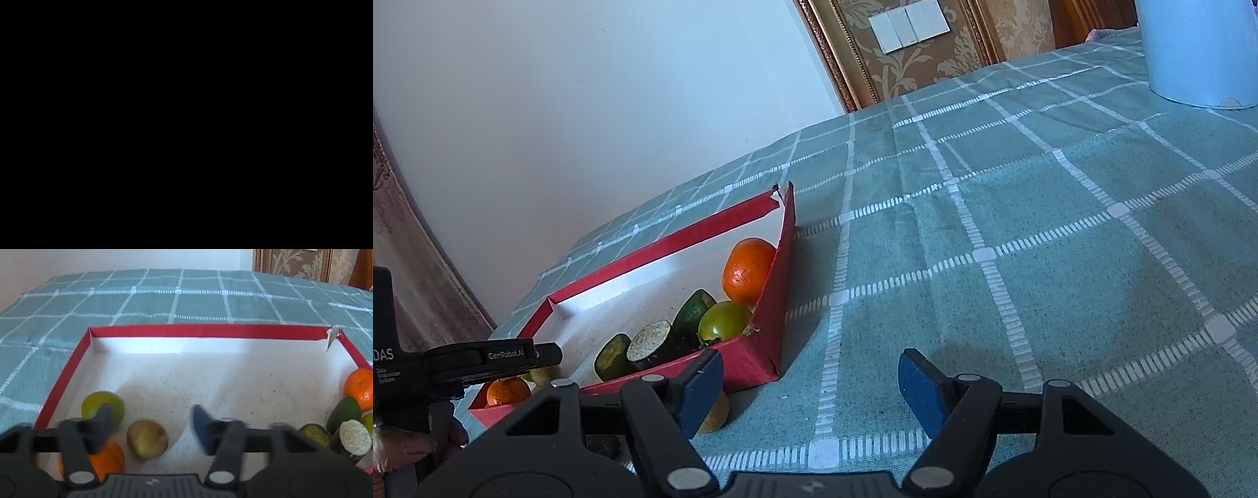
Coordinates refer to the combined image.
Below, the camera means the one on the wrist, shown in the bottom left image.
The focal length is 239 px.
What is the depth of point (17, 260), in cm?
72.2
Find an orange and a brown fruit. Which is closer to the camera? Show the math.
Orange: at (109, 457), depth ≈ 13.5 cm
Brown fruit: at (148, 438), depth ≈ 15.7 cm
Depths: 13.5 < 15.7
Closer: orange
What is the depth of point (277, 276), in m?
0.543
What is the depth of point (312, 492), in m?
0.045
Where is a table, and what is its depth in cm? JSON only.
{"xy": [191, 302], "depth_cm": 41.2}
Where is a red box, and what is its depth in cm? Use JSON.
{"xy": [206, 331], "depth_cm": 26.7}
